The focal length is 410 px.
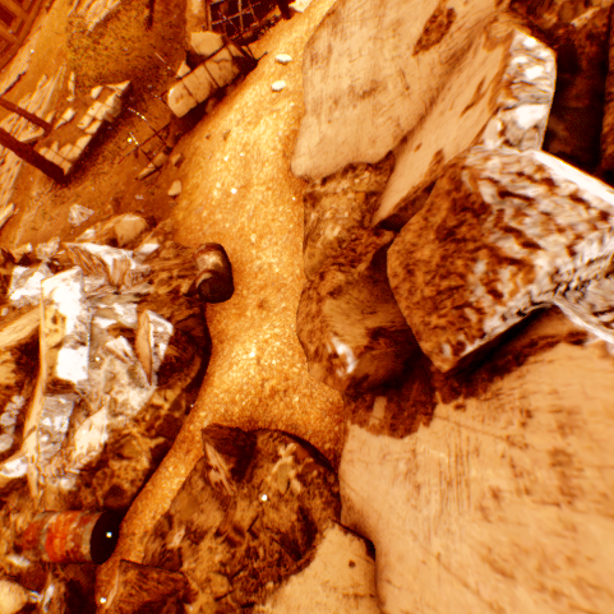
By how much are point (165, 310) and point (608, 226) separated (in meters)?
5.54

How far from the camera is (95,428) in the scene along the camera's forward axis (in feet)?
17.3

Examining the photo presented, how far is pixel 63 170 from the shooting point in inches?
513

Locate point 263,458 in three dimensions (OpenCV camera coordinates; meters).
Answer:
(-0.47, 1.62, 4.33)

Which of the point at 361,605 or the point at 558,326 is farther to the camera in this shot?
the point at 361,605

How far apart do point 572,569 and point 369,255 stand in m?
2.73

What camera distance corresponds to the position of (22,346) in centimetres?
692

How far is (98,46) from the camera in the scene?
49.8ft

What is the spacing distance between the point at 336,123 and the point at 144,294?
3838mm

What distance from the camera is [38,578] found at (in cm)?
520

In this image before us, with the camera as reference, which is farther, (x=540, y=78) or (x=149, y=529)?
(x=149, y=529)

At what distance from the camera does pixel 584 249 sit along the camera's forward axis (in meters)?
2.19

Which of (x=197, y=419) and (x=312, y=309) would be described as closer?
(x=312, y=309)

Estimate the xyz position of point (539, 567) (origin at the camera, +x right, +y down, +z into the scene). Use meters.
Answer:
(1.10, 1.23, 1.97)

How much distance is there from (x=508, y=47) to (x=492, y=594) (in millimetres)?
3659

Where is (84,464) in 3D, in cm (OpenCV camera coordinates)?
(-286, 201, 512)

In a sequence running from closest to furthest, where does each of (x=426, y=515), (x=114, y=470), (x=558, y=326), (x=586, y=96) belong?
(x=558, y=326) < (x=426, y=515) < (x=586, y=96) < (x=114, y=470)

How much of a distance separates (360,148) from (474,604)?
462 cm

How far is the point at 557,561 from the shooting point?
1.90 m

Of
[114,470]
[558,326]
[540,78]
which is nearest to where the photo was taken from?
[558,326]

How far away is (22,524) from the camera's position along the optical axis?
551 cm

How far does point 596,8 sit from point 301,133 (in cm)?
351

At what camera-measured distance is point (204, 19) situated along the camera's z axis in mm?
9063
